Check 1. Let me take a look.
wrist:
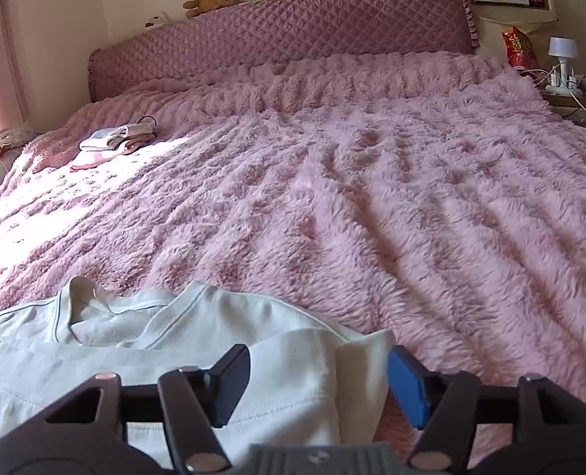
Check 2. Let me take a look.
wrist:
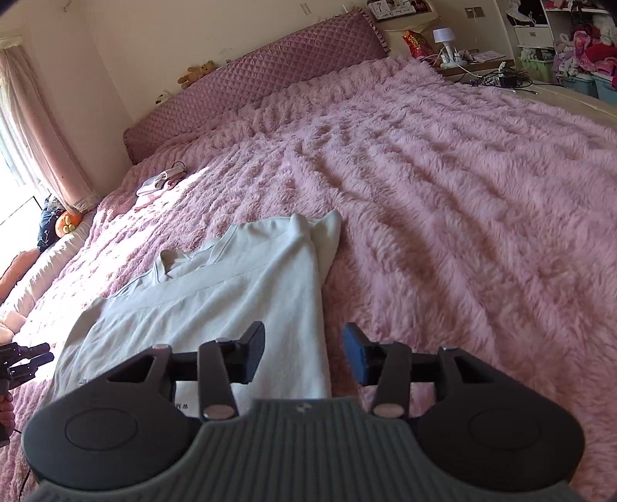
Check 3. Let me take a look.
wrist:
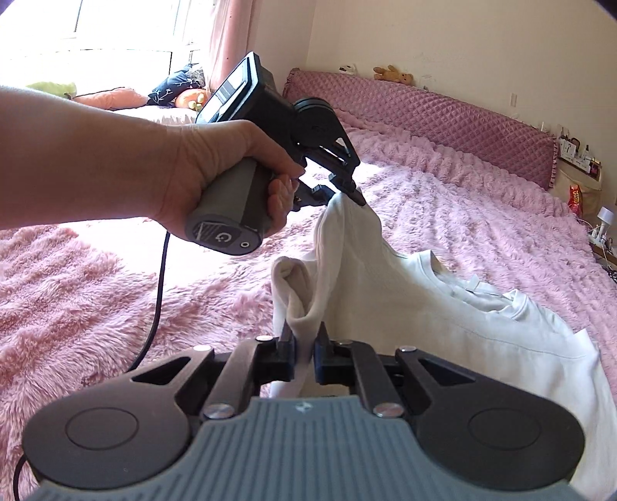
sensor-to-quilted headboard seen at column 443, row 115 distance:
155.9 cm
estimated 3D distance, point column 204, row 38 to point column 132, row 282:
165.0 cm
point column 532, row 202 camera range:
111.3 cm
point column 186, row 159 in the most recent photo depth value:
13.3 cm
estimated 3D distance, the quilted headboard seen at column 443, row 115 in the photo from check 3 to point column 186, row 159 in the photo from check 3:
193.1 cm
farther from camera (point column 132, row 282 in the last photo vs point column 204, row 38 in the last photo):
point column 204, row 38 in the last photo
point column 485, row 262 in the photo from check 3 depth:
47.0 cm
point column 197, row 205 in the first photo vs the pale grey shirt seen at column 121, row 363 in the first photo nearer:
the pale grey shirt seen at column 121, row 363 in the first photo
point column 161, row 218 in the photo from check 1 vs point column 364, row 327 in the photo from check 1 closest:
point column 364, row 327 in the photo from check 1
